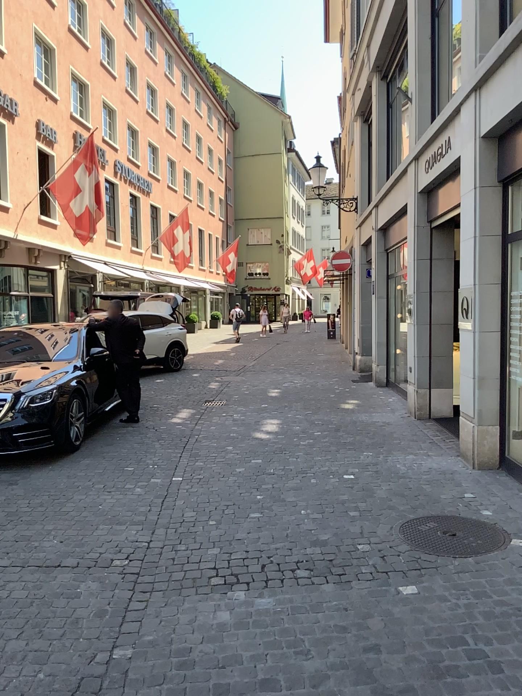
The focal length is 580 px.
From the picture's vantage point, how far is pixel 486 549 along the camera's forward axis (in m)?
3.68

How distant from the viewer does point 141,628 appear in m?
2.91

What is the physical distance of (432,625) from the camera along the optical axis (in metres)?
2.85

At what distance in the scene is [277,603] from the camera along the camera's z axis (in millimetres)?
3098

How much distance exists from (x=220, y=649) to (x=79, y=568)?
1.27m

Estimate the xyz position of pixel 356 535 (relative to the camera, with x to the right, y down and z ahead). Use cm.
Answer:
(65, 130, 398)

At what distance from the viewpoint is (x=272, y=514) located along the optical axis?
441cm

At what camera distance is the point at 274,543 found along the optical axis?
3877 mm

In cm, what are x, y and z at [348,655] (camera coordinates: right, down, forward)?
(39, 140, 263)

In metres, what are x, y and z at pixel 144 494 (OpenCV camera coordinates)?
(-0.99, 1.25, 4.87)

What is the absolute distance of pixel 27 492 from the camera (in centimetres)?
491

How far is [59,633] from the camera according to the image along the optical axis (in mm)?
2871

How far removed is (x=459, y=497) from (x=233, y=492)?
72.5 inches

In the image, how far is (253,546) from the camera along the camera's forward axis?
3840 millimetres
